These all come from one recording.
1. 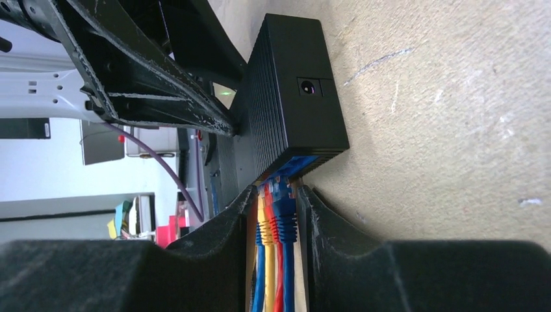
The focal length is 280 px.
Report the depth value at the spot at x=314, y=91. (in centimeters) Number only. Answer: 12.2
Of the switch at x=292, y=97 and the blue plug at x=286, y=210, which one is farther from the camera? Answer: blue plug
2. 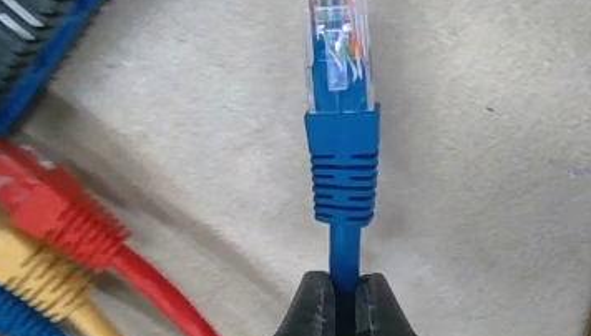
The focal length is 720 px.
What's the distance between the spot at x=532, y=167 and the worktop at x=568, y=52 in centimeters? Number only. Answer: 2.5
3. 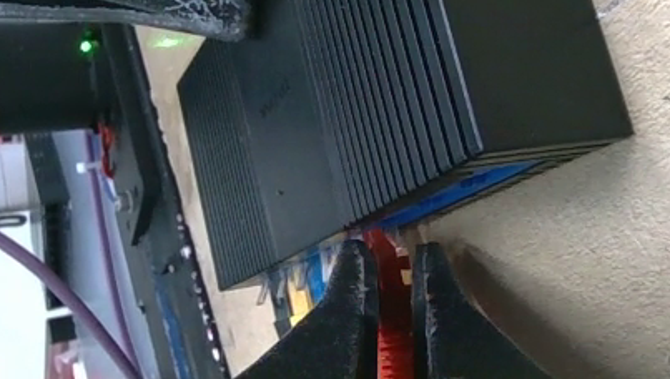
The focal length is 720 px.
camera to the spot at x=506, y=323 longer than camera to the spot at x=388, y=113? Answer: yes
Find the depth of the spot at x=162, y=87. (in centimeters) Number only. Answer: 36.3
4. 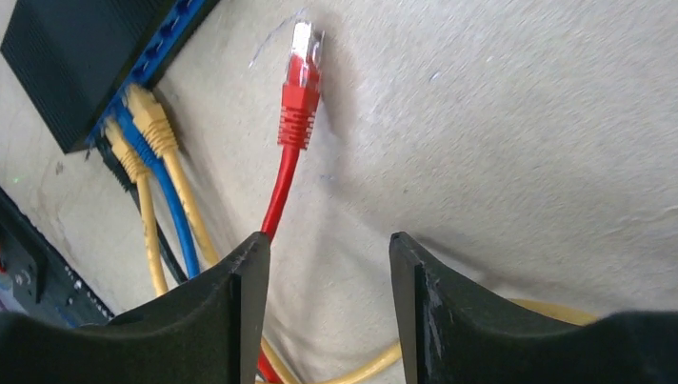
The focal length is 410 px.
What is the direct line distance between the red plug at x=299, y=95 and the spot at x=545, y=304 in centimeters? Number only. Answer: 10.9
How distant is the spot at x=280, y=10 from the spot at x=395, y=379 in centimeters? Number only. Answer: 16.3
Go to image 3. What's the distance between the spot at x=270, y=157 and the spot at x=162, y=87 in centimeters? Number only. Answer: 21.6
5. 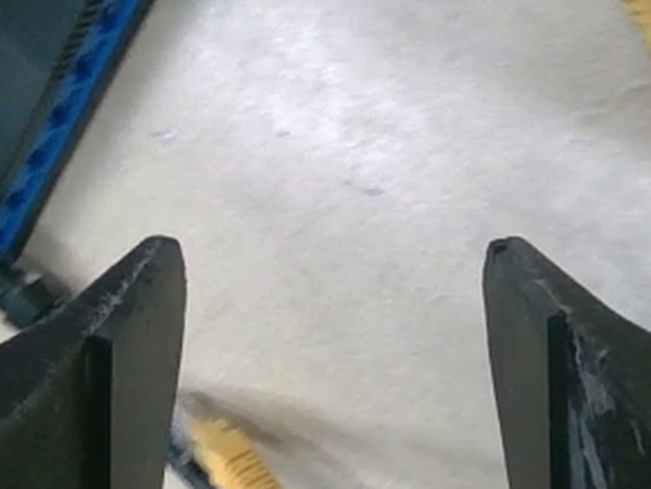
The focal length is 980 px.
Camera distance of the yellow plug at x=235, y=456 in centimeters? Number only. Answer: 24.3
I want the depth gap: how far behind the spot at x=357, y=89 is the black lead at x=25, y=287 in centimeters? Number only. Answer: 4.8
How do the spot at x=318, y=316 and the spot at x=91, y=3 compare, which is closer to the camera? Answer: spot at x=91, y=3
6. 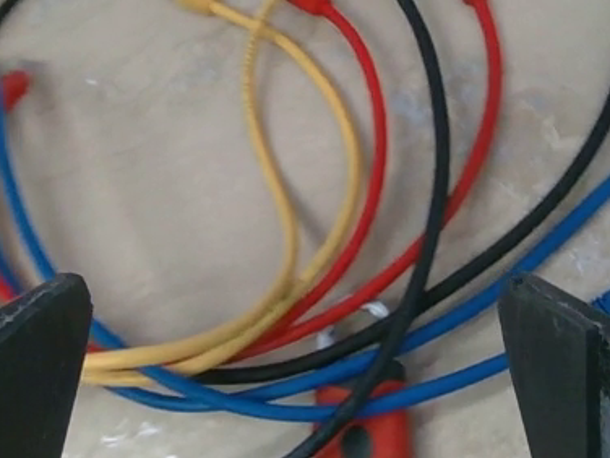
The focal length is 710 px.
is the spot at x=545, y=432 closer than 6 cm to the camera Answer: no
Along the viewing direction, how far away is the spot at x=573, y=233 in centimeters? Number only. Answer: 26.2
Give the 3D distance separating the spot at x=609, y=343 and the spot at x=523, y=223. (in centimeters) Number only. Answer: 16.0
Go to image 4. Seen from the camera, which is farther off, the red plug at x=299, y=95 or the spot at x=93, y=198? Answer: spot at x=93, y=198
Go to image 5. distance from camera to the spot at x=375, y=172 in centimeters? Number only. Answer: 21.2
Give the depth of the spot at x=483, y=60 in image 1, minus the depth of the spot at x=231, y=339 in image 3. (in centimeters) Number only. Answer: -24.7
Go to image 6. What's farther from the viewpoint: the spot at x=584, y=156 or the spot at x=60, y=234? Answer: spot at x=60, y=234
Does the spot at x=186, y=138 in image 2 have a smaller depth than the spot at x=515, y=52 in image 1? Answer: no
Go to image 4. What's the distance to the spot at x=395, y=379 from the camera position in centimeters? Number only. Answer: 18.7
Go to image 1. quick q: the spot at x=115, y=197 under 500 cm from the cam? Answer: yes
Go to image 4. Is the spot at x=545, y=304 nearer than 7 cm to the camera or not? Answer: no
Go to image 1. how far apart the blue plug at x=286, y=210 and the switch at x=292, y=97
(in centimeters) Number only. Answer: 6.1
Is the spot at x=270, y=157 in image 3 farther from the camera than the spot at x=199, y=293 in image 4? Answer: yes
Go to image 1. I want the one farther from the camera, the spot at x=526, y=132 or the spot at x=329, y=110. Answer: spot at x=329, y=110
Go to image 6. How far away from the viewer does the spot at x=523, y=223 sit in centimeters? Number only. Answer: 25.7
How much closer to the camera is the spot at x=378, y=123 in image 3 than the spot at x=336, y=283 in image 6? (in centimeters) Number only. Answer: 16.7
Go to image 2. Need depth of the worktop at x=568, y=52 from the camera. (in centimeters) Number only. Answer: 14.2
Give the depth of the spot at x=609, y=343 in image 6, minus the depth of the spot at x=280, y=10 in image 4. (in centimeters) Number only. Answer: -5.1
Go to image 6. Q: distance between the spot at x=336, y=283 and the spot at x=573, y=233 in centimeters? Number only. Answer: 9.2
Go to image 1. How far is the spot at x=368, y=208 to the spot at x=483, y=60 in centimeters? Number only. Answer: 6.2
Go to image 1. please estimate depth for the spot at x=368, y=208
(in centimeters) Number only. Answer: 10.9
